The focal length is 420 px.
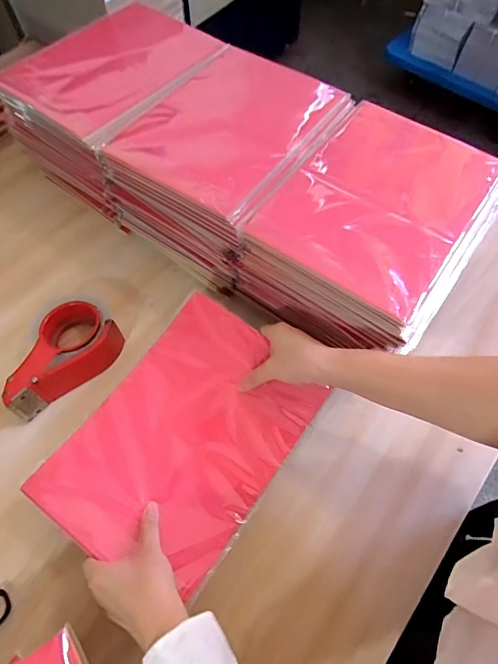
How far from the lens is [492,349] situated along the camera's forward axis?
0.590 m

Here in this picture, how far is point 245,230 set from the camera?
496 millimetres

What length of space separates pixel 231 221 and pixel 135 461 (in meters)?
0.299

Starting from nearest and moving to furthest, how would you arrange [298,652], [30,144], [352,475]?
[298,652], [352,475], [30,144]

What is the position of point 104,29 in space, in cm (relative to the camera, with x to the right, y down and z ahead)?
(-25.3, -52.8, 73.6)

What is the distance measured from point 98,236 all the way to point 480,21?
2.179m

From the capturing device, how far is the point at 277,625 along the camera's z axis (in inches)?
17.78

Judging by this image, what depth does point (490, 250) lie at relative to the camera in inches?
26.66

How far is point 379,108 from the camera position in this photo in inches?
23.09

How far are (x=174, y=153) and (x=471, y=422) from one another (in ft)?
1.549

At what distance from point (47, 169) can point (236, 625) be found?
72.0 cm

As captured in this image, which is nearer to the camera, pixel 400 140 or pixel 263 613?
pixel 263 613

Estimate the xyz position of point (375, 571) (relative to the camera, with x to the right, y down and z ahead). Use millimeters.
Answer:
(145, 273, 482)

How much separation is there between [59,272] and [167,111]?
29.4 cm

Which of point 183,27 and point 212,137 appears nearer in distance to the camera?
point 212,137

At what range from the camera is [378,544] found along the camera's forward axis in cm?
49.4

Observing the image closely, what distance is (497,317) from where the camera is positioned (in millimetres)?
623

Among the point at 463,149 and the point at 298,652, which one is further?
the point at 463,149

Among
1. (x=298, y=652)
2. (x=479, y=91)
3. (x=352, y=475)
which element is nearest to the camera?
(x=298, y=652)

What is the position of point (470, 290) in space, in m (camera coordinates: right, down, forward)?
(0.341, -0.064, 0.651)

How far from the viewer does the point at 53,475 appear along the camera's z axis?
0.452m

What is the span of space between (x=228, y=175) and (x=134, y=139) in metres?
0.145

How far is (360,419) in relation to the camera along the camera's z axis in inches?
21.07
